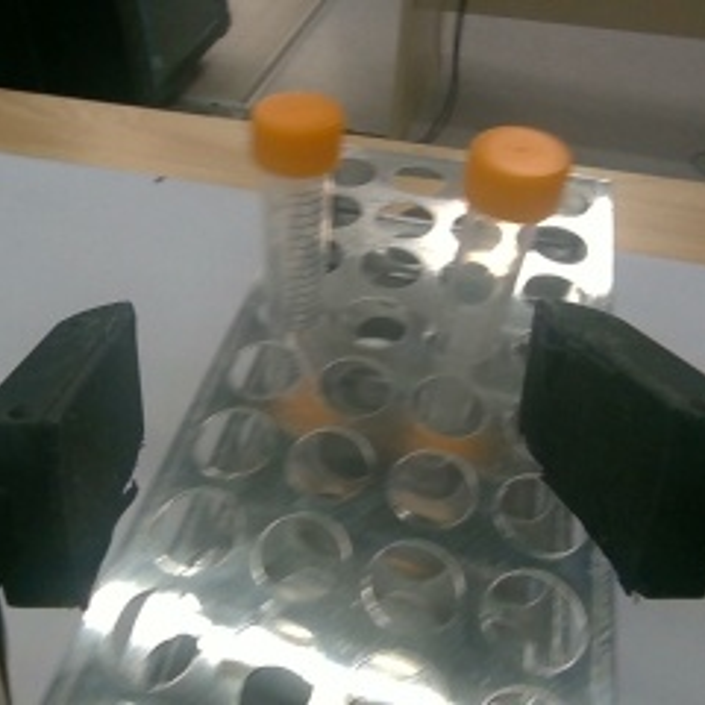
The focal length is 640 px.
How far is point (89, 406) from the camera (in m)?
0.079
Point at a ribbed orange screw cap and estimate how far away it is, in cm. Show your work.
Pixel: (518, 163)
Opposite edges: (467, 161), (561, 185)
Size in the image = √((561 - 467)² + (185 - 161)²) = 97 px
True size ≈ 1.9 cm
Depth = focal length × true size / size in the image = 640 × 1.9 / 97 = 12.5 cm
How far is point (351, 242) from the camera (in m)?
0.201
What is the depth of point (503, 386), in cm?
15.9
